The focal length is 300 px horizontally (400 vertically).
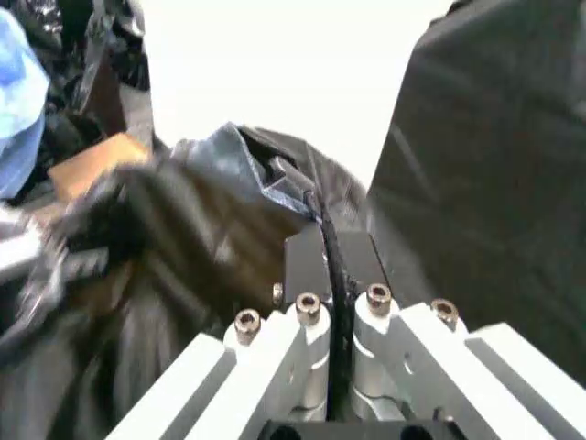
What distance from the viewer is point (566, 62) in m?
0.229

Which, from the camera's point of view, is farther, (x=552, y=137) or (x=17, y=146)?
(x=17, y=146)

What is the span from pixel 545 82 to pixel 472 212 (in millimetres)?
113

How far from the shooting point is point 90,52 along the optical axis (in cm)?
82.6

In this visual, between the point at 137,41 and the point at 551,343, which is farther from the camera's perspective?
the point at 137,41

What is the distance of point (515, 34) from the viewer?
9.48 inches

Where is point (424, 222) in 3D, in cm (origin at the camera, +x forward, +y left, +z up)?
(36.2, -16.5, -0.1)

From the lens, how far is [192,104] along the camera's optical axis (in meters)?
0.655

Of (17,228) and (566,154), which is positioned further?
(566,154)

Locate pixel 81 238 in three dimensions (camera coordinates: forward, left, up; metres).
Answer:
(0.182, 0.126, -0.008)

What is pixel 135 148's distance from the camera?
755 millimetres

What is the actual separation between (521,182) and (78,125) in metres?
0.860

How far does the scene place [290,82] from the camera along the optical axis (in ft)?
1.538

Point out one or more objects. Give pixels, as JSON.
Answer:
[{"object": "bag", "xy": [331, 260]}]

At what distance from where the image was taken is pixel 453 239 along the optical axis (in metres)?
0.348

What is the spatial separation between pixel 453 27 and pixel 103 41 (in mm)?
940

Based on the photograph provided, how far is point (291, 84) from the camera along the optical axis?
468 mm

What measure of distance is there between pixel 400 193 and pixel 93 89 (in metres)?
0.790
